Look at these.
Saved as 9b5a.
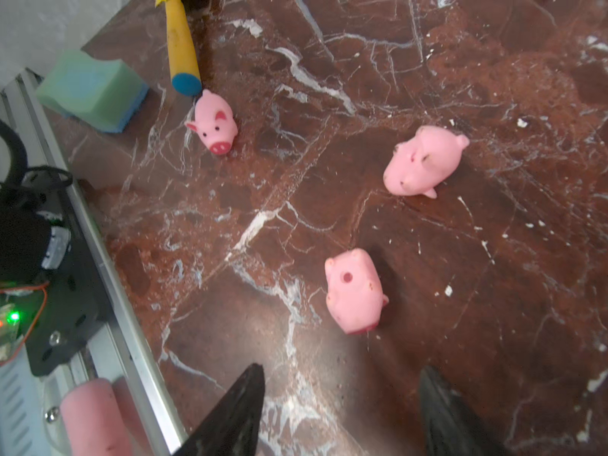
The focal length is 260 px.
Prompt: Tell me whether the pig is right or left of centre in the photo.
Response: right

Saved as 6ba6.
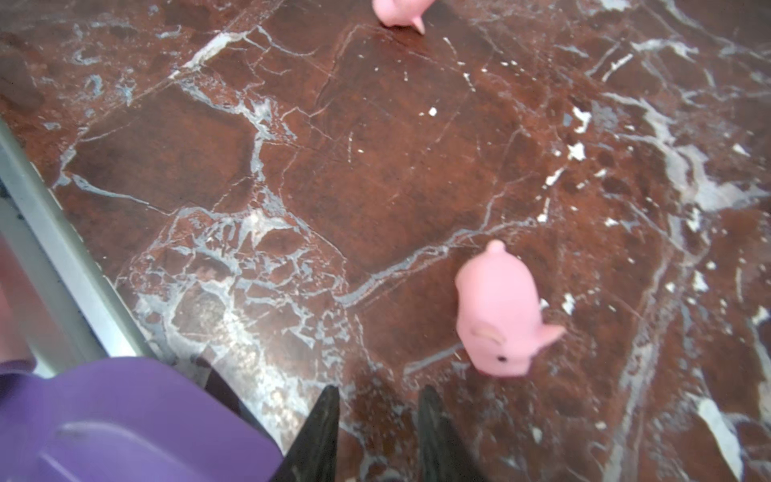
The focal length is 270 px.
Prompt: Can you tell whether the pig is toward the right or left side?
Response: right

